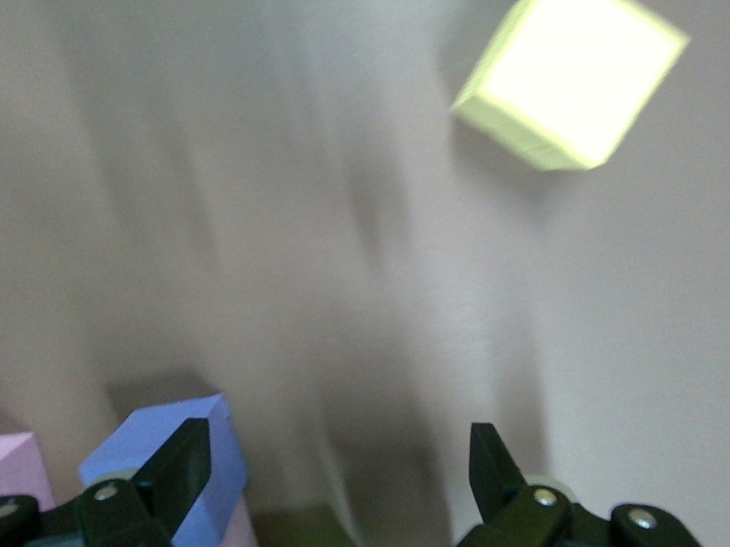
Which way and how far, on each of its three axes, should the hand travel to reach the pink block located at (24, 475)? 20 cm left, 7 cm down, 10 cm forward
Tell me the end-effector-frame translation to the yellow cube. 9 cm right, 15 cm up, 3 cm forward
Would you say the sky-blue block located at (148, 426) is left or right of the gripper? Left
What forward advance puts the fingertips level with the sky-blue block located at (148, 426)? 9 cm
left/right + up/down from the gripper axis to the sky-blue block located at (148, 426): 12 cm left, 3 cm down
